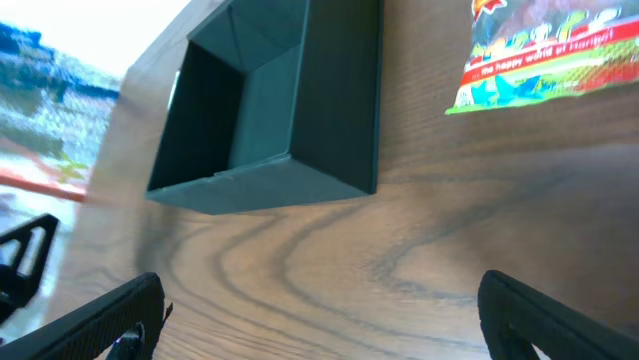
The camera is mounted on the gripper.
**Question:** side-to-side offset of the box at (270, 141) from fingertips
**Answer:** The left-right offset of the box at (270, 141) with respect to the end effector is 4.8 centimetres left.

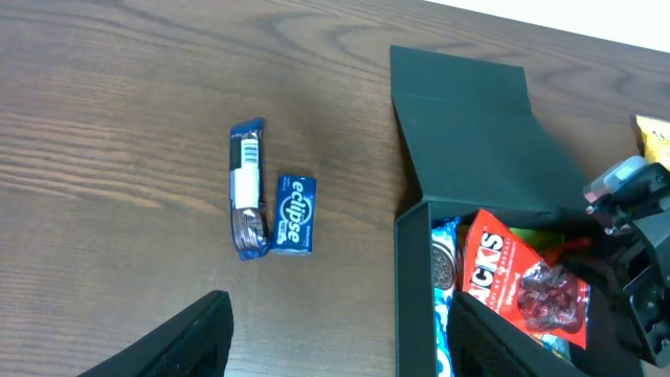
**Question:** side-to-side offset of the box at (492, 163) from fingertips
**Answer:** The left-right offset of the box at (492, 163) with respect to the end effector is 16.4 centimetres right.

